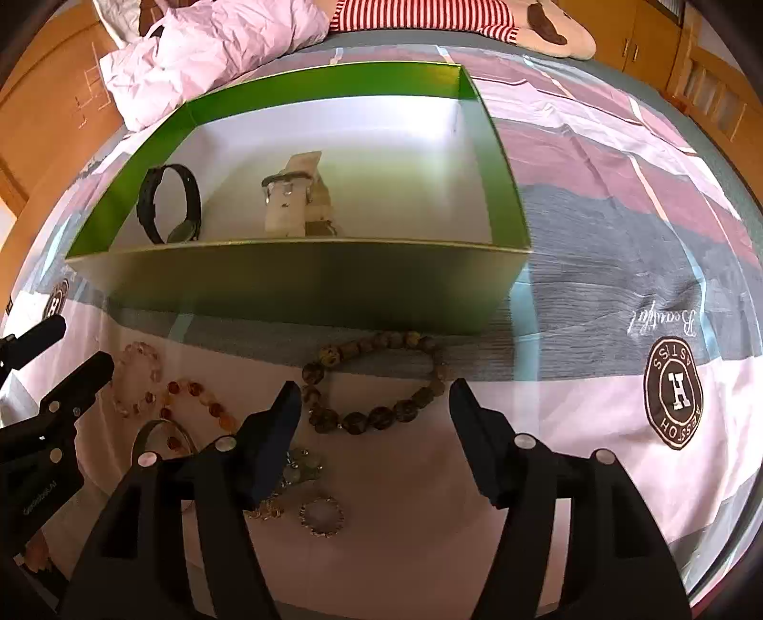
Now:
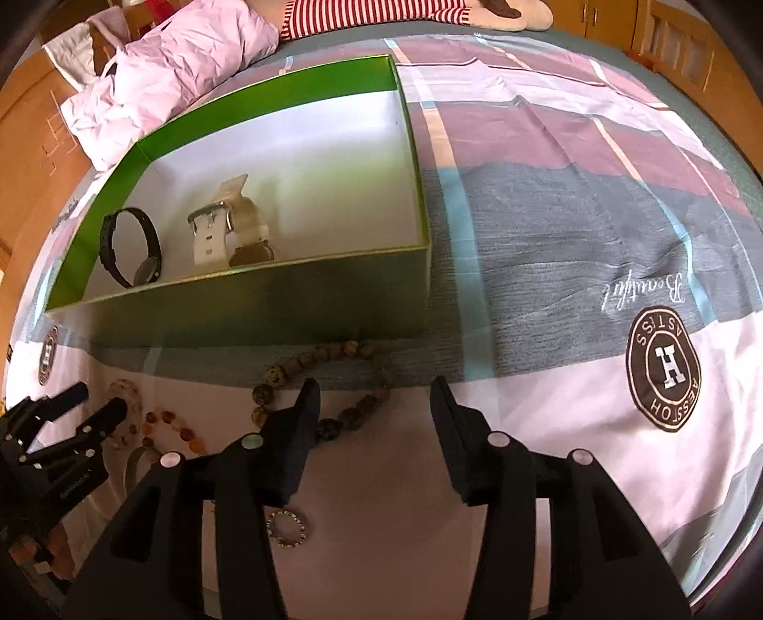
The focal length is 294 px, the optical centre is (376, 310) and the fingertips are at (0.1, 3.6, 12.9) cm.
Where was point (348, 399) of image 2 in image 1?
[405, 390]
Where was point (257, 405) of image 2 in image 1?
[306, 383]
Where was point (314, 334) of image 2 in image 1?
[374, 320]
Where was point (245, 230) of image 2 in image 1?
[314, 205]
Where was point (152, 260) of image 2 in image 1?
[190, 224]
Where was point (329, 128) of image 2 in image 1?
[387, 123]
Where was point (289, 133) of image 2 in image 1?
[344, 122]
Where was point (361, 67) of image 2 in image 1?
[428, 71]
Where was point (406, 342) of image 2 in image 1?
[464, 339]
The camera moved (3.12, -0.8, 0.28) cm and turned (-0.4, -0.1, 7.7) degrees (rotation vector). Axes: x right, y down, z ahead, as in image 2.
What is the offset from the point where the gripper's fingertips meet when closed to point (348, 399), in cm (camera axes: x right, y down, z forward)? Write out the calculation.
Match in image 1: (405, 390)
Lens distortion: small
Corrected for the turn = (405, 390) rotated by (0.4, 0.1, -7.7) degrees = (416, 383)
Shift in x = 416 - 348 = 68 px
Pixels from centre = 416 - 376 = 40 px
Depth = (focal length × move right - pixels from centre × move ahead) / shift = (294 × 3.12 - 40 × 0.28) / 68 = (917.28 - 11.2) / 68 = 906.08 / 68 = 13.3 cm
Right of the camera ≈ -1.3 cm
Down from the camera ≈ 4.2 cm
From the fingertips = (right, down, depth) - fingertips = (-1.3, 4.2, 13.3) - (0.1, 3.6, 12.9) = (-1.4, 0.6, 0.4) cm
If I closed now, would that point be between the fingertips? yes
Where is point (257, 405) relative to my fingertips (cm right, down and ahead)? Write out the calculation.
Match in image 1: (306, 383)
Lens distortion: too large to triangulate
Estimated depth ≈ 13.8 cm
Right of the camera ≈ -6.2 cm
Down from the camera ≈ 4.9 cm
From the fingertips = (right, down, depth) - fingertips = (-6.2, 4.9, 13.8) - (0.1, 3.6, 12.9) = (-6.3, 1.3, 0.9) cm
If I closed now, would that point be between the fingertips? no
